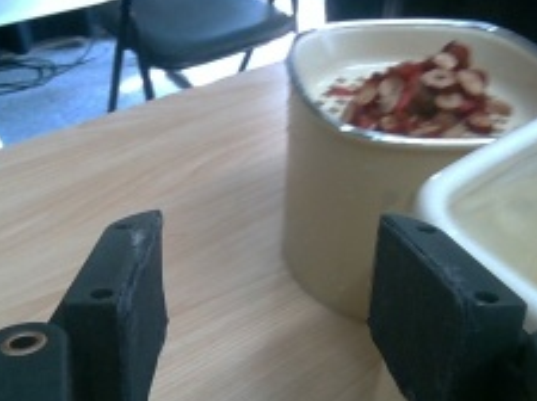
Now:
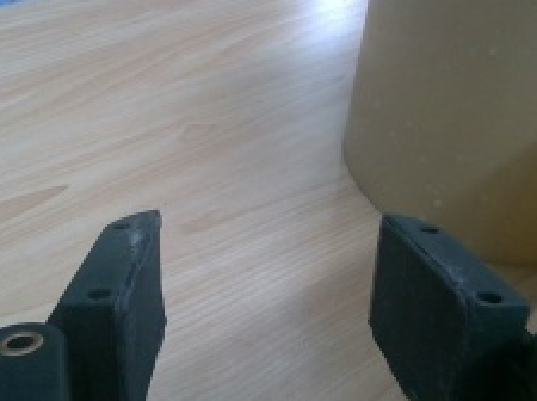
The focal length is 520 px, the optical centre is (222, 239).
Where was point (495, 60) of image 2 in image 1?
[353, 200]
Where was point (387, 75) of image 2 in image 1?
[298, 202]
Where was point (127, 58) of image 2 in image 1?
[119, 181]
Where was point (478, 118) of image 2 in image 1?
[353, 233]
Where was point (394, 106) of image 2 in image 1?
[305, 222]
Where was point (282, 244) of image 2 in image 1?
[236, 322]
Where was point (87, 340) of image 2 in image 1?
on the gripper
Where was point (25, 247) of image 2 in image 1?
hidden
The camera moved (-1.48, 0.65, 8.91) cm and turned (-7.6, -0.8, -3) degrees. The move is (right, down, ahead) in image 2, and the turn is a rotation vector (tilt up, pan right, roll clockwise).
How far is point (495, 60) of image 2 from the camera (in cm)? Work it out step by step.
Match in image 1: (353, 200)
Lens distortion: small
Without the rotation = (353, 200) rotated by (7.6, 0.8, 3) degrees = (367, 137)
Disparity in x = 367 - 495 = -128 px
Pixels from centre = 367 - 222 = 145 px
Depth = (focal length * move right - pixels from centre * move ahead) / disparity = (520 * (-1.48) - 145 * 8.91) / (-128) = (-769.6 - 1291.95) / (-128) = -2061.55 / (-128) = 16.1 cm
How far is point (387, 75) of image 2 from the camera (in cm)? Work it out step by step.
Match in image 1: (298, 202)
Lens distortion: small
Without the rotation = (298, 202) rotated by (7.6, 0.8, 3) degrees = (311, 136)
Disparity in x = 311 - 387 = -76 px
Pixels from centre = 311 - 222 = 89 px
Depth = (focal length * move right - pixels from centre * move ahead) / disparity = (520 * (-1.48) - 89 * 8.91) / (-76) = (-769.6 - 792.99) / (-76) = -1562.59 / (-76) = 20.6 cm
